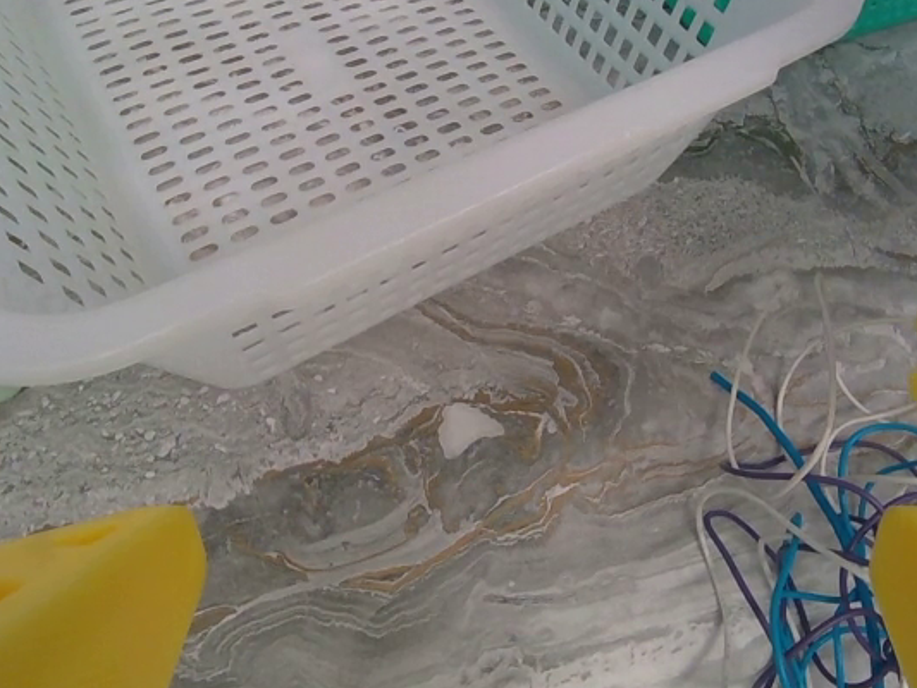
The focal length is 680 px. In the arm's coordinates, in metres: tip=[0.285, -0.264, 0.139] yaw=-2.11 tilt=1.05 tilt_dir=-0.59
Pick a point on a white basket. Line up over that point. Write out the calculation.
White basket: at (274, 105)
Spot straight below the gripper: (497, 652)
Offset right in the image ≈ -0.104 m
Offset up in the image ≈ 0.207 m
Image right, in the arm's axes = (cos(yaw), sin(yaw)) = (cos(-2.11), sin(-2.11)) = (-0.513, -0.858)
Image up, in the arm's axes = (-sin(yaw), cos(yaw)) = (0.858, -0.513)
Move = offset right × image right + offset up × image up = -0.104 × (-0.513, -0.858) + 0.207 × (0.858, -0.513) = (0.231, -0.017) m
Goal = tip + move = (0.285, -0.264) + (0.231, -0.017) = (0.516, -0.281) m
Distance to move = √(0.231² + (-0.017)²) = 0.232 m
Lined up already (within 0.02 m)? 0.232 ≥ 0.02, so no
